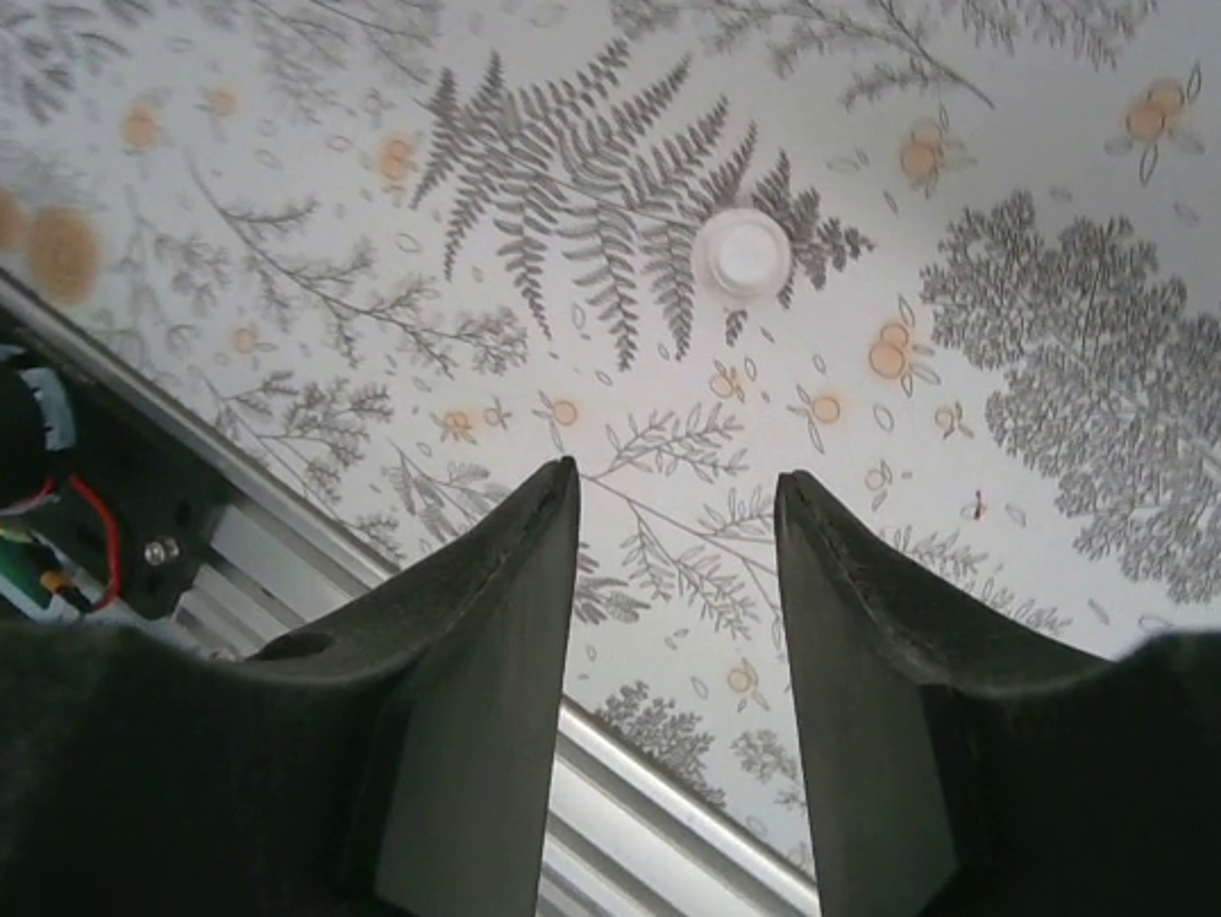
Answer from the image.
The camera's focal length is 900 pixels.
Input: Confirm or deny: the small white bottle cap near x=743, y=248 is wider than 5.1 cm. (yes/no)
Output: no
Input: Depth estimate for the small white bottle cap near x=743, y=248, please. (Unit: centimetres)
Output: 28.0 cm from the camera.
